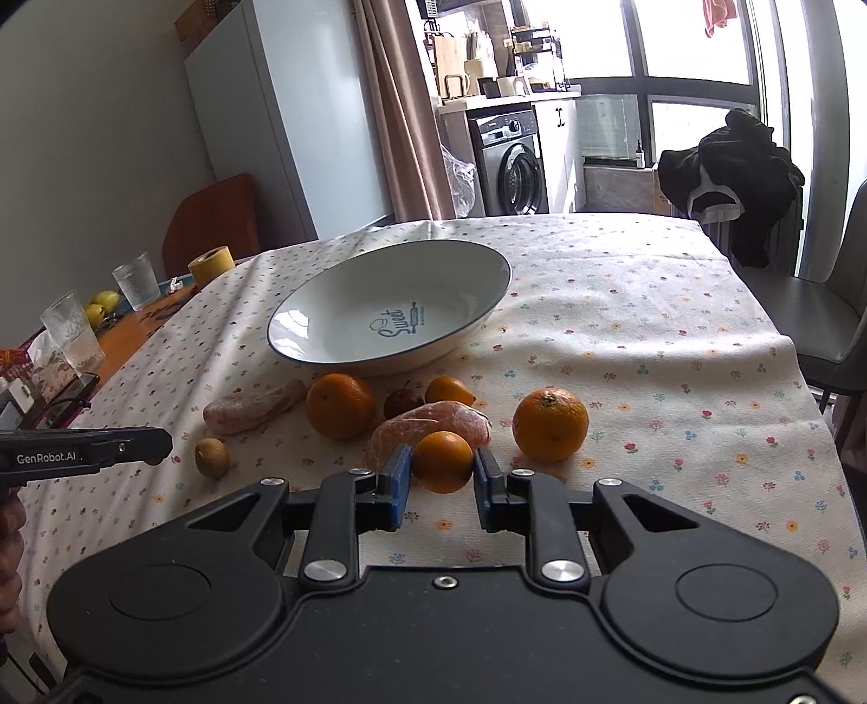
> gripper aperture needed for the small orange fruit at x=440, y=455, in mm? Digits only.
21
> checking depth order, the small orange fruit at x=440, y=455 or the white bowl at x=393, y=309 nearer the camera?
small orange fruit
